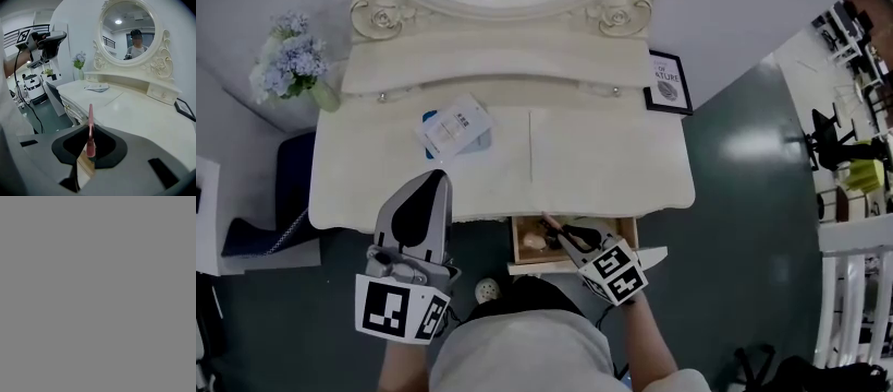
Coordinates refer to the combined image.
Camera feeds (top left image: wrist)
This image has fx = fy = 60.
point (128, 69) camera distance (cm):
38
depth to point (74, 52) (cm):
74
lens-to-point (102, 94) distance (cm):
30
